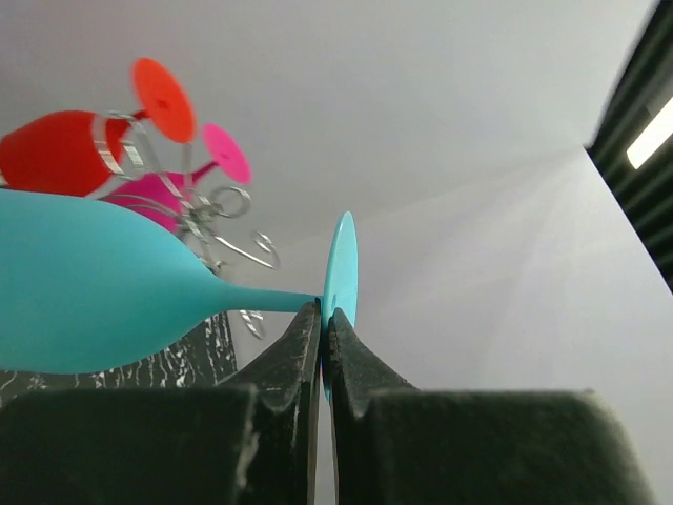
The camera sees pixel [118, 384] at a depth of 63.6 centimeters.
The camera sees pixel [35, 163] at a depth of 36.8 centimeters.
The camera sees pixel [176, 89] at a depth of 37.3 centimeters.
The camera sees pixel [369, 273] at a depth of 103.2 centimeters.
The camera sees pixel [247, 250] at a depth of 109.4 centimeters.
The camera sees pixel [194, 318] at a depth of 14.3 centimeters.
